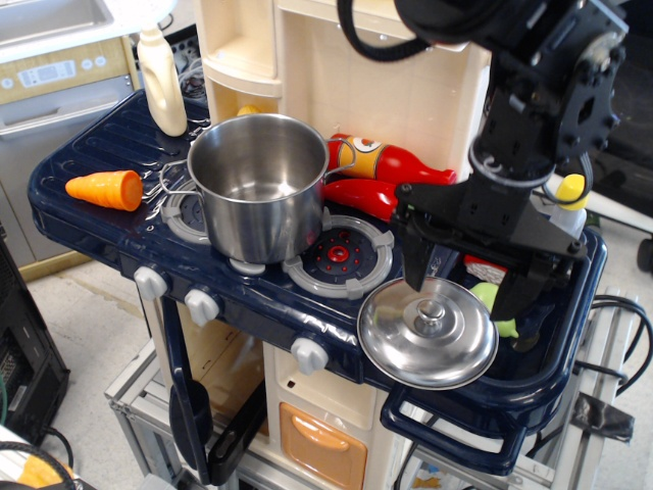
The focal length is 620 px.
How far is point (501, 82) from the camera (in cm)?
27.0
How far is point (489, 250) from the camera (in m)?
0.337
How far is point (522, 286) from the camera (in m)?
0.333
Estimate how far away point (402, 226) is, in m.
0.338
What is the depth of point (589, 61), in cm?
22.8
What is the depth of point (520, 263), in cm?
33.4
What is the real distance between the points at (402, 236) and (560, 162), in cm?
9.7
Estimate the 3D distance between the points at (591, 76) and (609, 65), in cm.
1.1
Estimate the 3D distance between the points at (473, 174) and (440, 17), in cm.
12.7
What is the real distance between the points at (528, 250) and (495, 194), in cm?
5.6
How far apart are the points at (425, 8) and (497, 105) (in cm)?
10.2
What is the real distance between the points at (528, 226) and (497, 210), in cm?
3.0
